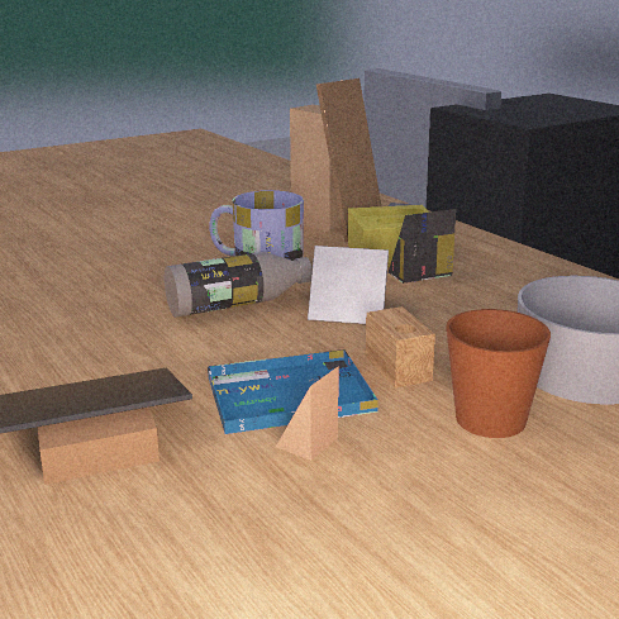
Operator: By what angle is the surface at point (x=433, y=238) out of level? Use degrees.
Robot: 90 deg
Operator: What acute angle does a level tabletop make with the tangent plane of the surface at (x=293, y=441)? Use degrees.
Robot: 90 deg
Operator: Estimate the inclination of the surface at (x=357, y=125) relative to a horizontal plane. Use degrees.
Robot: 75 deg
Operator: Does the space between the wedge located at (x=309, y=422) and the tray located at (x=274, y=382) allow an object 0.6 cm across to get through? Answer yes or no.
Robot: no
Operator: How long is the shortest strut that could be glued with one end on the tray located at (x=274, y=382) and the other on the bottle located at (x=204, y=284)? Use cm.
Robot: 13.0 cm
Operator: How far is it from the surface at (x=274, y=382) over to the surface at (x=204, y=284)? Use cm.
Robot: 17.7 cm
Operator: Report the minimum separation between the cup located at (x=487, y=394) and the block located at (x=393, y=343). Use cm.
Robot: 4.5 cm
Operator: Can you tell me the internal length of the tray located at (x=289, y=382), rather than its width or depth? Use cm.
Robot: 13.4 cm
